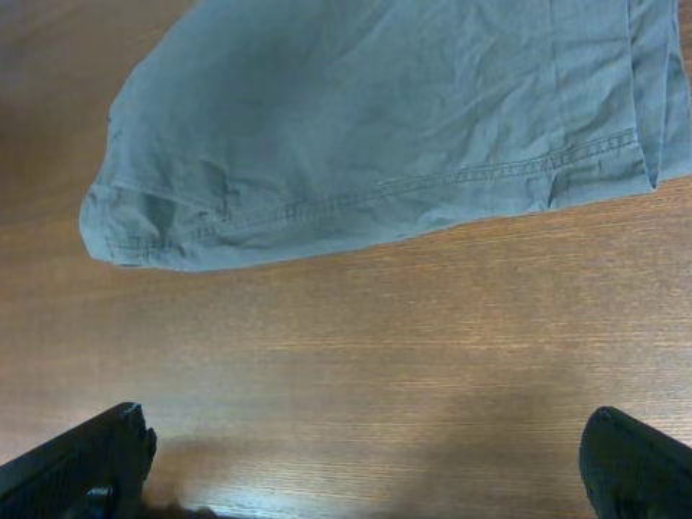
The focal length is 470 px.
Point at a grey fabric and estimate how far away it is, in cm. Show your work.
Location: (335, 124)
Endpoints: (108, 135), (691, 135)
Span in pixels = 691 - 108 = 583 px
True span ≈ 50.6 cm
Distance from the camera = focal length · true span / span in pixels = 470 · 50.6 / 583 = 40.8 cm
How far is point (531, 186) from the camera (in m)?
0.330
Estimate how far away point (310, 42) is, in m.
0.435
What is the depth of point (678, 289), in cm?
29.4
